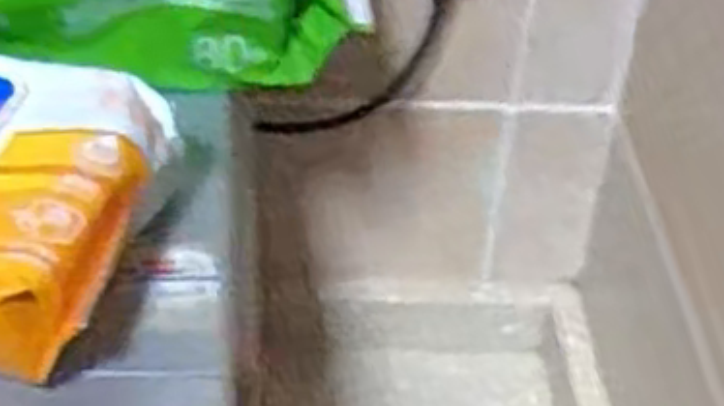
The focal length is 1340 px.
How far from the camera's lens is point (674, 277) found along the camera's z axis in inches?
34.59

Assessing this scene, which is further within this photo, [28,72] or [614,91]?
[614,91]

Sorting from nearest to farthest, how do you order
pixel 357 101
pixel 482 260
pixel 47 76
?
1. pixel 47 76
2. pixel 357 101
3. pixel 482 260

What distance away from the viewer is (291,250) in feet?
2.746

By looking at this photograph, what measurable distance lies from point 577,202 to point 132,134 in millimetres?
435

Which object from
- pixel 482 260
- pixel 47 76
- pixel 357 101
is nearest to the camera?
pixel 47 76

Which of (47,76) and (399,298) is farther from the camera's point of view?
(399,298)

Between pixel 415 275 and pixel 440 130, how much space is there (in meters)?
0.108

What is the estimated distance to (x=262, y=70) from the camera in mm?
594

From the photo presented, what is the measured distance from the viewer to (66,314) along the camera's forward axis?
1.375 ft

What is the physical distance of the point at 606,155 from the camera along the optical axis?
0.838 meters

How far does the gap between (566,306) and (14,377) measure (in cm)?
50.9

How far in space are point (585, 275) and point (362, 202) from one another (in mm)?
162

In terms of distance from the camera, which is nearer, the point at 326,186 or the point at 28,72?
the point at 28,72

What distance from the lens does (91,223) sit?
44.3 cm

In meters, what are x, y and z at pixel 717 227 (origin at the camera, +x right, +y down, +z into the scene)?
(0.224, 0.014, 0.864)

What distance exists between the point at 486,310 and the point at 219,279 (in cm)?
40.6

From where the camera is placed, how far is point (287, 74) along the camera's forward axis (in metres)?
0.600

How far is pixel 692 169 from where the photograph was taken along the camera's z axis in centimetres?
84.5

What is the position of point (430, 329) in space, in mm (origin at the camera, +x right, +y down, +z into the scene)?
(44, 82, 884)

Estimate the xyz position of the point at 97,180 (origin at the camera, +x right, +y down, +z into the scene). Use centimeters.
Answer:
(-9.1, -0.8, 45.9)

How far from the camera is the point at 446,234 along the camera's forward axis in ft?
2.795

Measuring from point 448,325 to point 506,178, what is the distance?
11.1 centimetres
